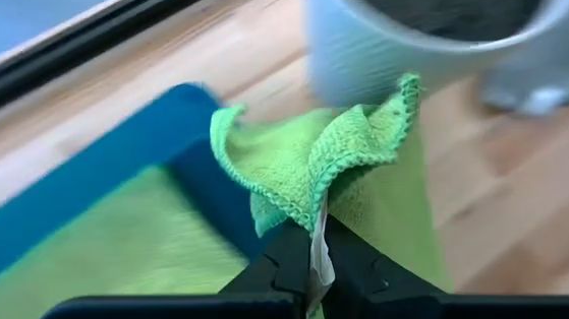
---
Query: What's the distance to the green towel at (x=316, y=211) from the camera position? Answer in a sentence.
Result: I'd say 94 mm.
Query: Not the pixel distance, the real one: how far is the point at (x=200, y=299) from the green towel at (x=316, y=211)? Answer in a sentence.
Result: That's roughly 62 mm.
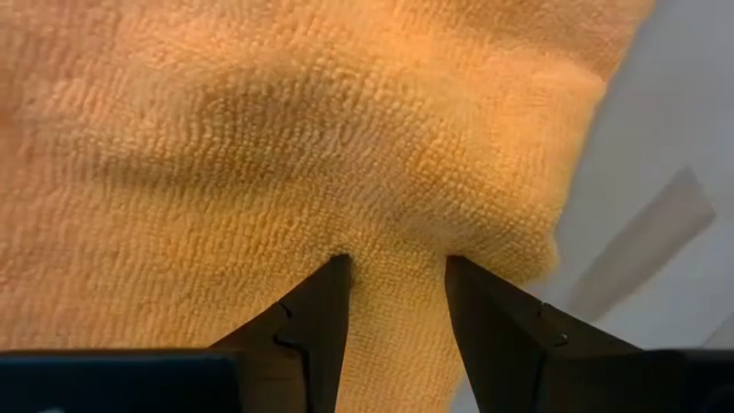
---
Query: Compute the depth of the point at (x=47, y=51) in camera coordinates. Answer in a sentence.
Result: Its depth is about 80 mm.
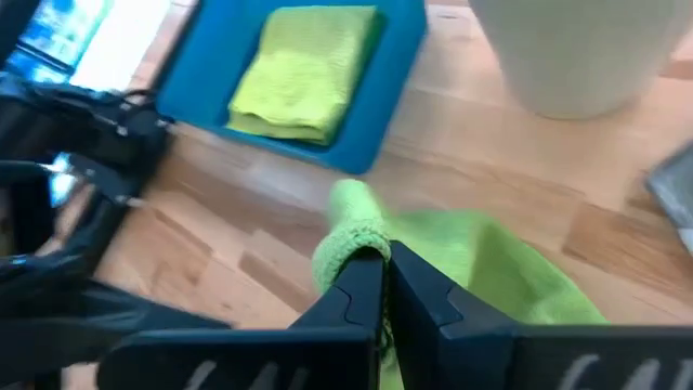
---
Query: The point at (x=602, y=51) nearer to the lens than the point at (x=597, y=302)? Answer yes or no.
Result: yes
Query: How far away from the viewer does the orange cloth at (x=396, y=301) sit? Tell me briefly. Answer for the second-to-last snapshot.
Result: Roughly 114 mm from the viewpoint.
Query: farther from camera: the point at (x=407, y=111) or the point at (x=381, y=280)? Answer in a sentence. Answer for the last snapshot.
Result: The point at (x=407, y=111), it's more distant.
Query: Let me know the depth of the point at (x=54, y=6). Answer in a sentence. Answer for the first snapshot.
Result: I'd say 290 mm.
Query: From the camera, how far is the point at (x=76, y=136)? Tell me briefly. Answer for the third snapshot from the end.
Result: Estimated at 262 mm.
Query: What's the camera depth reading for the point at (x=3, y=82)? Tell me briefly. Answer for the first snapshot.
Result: Roughly 258 mm from the viewpoint.
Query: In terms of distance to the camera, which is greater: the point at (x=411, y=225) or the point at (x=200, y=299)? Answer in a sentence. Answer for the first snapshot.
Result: The point at (x=411, y=225) is further.
